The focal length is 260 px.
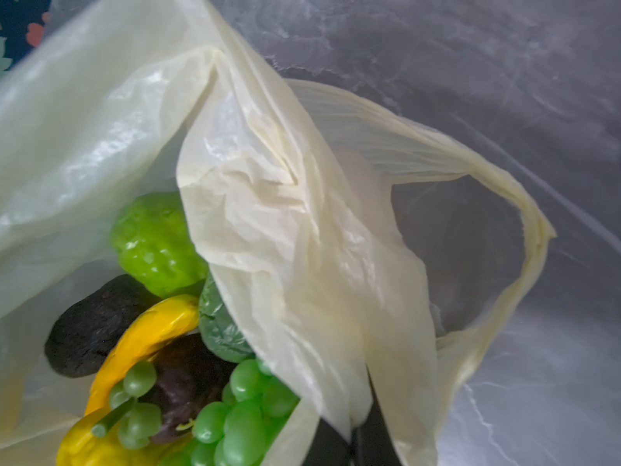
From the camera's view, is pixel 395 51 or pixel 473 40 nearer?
pixel 473 40

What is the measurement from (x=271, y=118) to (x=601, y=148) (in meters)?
0.171

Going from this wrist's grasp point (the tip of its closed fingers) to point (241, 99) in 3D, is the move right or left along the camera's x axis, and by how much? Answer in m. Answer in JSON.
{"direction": "left", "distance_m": 0.034}

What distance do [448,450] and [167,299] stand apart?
189 millimetres

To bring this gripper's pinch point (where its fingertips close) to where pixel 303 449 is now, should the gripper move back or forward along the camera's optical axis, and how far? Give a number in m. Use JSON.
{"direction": "back", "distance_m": 0.020}

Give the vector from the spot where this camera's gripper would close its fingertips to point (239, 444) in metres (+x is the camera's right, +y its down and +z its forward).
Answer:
(-0.046, 0.045, 0.036)

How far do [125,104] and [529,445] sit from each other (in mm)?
230

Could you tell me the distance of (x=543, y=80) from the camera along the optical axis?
0.132 m

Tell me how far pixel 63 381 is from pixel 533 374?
0.323 metres

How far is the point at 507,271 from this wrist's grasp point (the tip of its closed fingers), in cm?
10.8

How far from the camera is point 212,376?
0.177 meters

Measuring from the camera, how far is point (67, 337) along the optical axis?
8.70 inches

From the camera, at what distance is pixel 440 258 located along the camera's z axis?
0.490 feet

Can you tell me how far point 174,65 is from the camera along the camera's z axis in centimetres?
9.1

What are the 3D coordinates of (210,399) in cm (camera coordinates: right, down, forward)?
(-5.9, 9.4, 17.2)

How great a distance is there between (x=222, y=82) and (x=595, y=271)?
0.187 m

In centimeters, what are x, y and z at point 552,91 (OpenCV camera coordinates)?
(13.9, -7.7, 12.9)

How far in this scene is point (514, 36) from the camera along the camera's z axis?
0.461 ft

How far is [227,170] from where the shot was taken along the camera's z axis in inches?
3.50

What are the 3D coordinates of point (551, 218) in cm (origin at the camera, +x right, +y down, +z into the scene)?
(13.2, -0.7, 12.5)

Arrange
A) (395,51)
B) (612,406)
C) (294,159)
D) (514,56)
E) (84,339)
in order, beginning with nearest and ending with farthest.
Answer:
(294,159) < (612,406) < (514,56) < (395,51) < (84,339)

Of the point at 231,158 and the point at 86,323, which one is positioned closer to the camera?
the point at 231,158

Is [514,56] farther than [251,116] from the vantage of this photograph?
Yes

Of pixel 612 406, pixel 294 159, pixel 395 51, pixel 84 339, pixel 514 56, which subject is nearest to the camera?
pixel 294 159

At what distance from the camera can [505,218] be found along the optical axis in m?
0.135

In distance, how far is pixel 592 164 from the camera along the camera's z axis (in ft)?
0.387

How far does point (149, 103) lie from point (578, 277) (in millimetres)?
207
